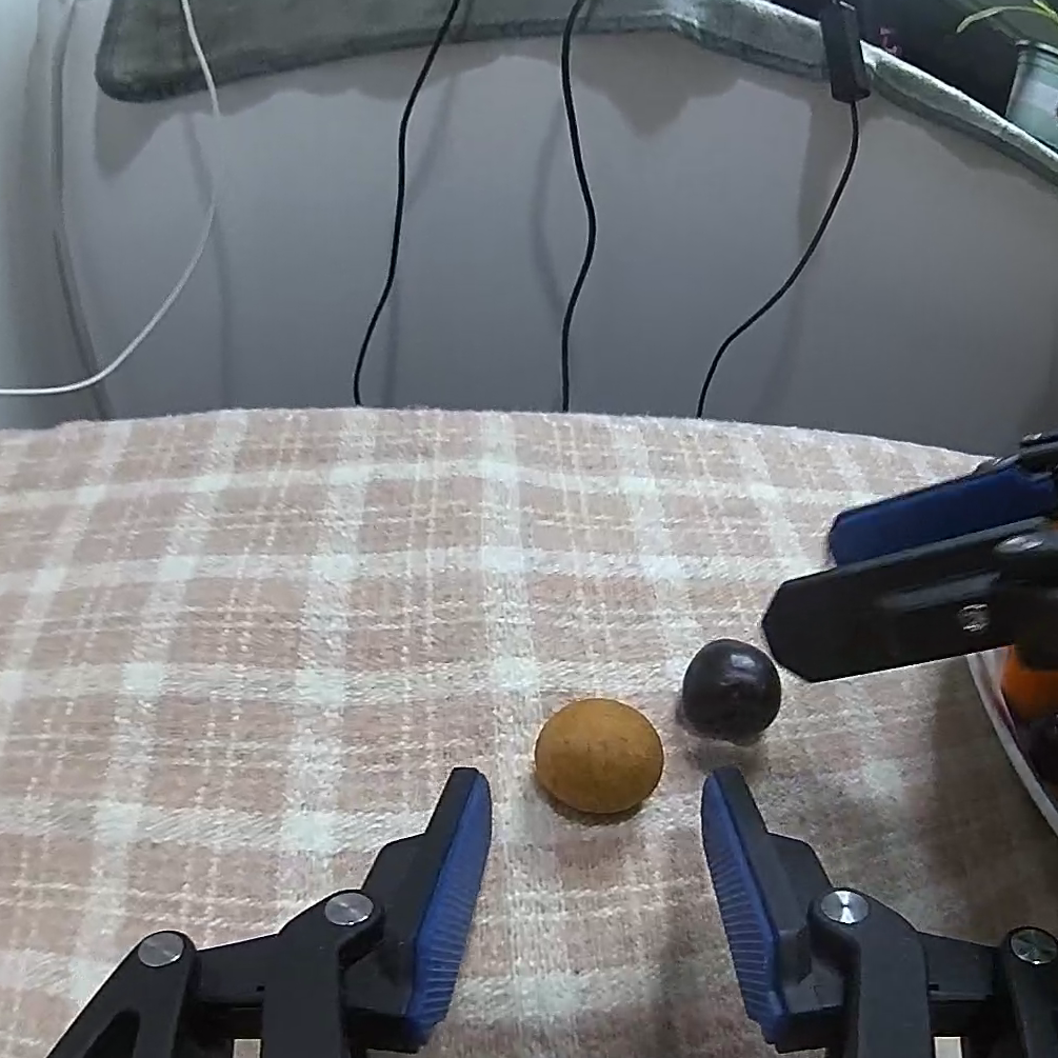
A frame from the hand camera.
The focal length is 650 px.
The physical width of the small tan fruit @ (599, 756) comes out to 3cm.
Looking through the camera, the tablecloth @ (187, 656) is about 14cm away.
